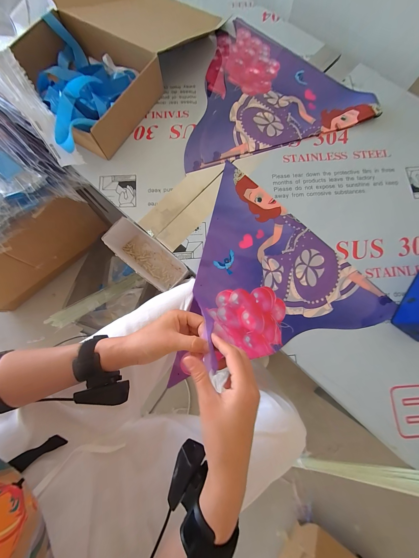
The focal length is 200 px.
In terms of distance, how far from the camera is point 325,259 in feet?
1.488

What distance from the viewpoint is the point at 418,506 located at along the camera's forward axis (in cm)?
104.4

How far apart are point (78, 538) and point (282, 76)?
3.322ft

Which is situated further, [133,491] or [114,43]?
[114,43]

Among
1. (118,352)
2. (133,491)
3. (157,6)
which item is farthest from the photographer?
(157,6)

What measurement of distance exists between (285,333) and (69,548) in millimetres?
435

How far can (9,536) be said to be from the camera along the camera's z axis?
0.174 metres

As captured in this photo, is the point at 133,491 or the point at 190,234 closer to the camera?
the point at 133,491

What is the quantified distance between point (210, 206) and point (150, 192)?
0.511 feet

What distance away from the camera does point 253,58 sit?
56.7 centimetres

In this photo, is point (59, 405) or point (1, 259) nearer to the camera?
point (59, 405)

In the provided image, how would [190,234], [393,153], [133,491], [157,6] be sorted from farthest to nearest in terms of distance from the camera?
[157,6] → [393,153] → [190,234] → [133,491]

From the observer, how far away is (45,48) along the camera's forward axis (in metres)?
0.553

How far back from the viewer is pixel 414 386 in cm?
40.2

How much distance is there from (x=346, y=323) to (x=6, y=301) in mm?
1126

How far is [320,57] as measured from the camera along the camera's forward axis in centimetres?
57.1

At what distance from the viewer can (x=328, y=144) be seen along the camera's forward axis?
1.698 ft

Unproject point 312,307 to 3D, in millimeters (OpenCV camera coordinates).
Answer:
(223, 62, 432)

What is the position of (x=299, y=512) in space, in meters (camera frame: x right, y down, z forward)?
(0.335, 0.867, 0.738)

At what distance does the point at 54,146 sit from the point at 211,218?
0.372 meters

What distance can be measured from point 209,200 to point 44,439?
0.530 m

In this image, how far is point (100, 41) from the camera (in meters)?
0.511

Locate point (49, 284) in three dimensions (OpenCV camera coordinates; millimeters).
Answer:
(-722, 25, 899)
